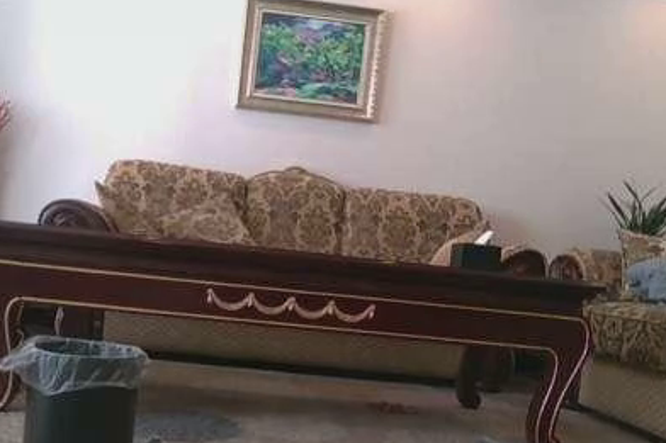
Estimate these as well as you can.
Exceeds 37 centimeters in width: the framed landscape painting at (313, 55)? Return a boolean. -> true
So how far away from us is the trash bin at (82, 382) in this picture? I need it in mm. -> 1225 millimeters
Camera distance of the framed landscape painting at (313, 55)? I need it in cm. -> 379 centimeters
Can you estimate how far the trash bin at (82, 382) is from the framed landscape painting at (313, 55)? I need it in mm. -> 3043 millimeters
